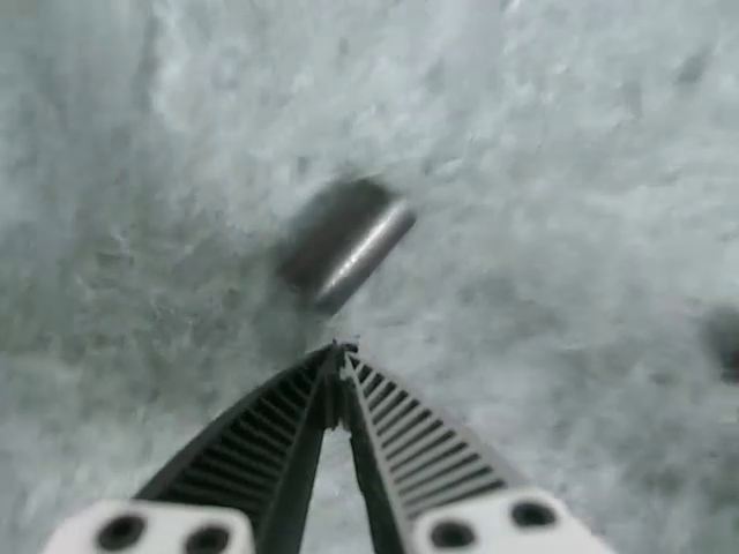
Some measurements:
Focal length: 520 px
> The spot at <508, 484> is it farther from camera than the dark metal sleeve near <348, 237>? (yes/no)
No
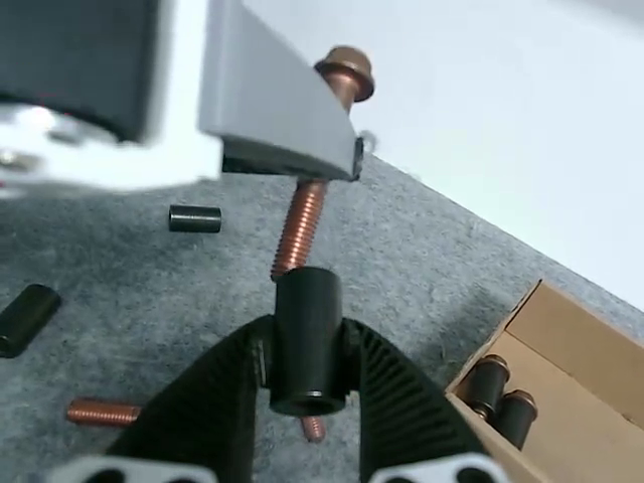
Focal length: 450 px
> The spot at <590, 115> is it farther from camera than the spot at <331, 143>? (yes/no)
Yes
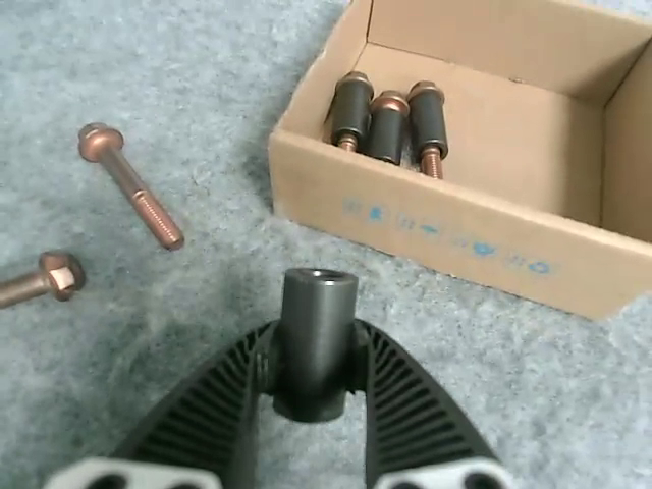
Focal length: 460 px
> The box wall near <458, 234> is it farther from camera than the black sleeve near <318, 330>? (yes/no)
Yes
